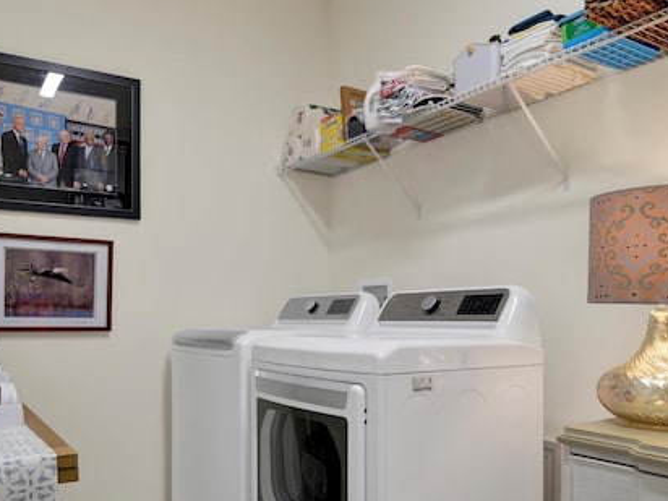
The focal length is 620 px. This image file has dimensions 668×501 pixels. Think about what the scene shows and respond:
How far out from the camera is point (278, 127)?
11.3ft

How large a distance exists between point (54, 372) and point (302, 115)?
1.76 meters

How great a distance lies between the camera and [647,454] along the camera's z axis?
1494 mm

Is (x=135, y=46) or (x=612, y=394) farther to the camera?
(x=135, y=46)

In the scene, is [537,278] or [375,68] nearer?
[537,278]

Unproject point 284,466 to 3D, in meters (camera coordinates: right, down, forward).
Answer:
(-0.16, 0.71, 2.02)

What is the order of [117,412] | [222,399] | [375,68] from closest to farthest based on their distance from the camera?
1. [222,399]
2. [117,412]
3. [375,68]

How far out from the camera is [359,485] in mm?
1651

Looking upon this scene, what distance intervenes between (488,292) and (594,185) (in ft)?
1.77

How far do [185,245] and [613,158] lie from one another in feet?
6.30

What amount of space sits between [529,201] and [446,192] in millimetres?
452

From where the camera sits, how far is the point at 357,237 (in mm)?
3362

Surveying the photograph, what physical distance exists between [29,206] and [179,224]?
27.5 inches

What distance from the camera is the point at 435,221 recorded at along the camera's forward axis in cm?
287

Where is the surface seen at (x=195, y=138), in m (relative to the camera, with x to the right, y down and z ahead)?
(-0.71, -0.57, 3.13)

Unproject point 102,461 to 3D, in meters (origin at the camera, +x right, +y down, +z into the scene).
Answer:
(-1.06, 0.97, 2.74)

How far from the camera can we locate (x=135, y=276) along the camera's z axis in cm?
289

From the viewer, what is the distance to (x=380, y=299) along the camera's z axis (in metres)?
3.08

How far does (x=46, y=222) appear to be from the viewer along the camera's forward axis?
8.79 feet

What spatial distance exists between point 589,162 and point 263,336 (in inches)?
52.3

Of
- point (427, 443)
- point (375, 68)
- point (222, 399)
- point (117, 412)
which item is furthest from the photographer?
point (375, 68)

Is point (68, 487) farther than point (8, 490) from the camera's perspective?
Yes

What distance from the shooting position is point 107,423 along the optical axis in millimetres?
2763
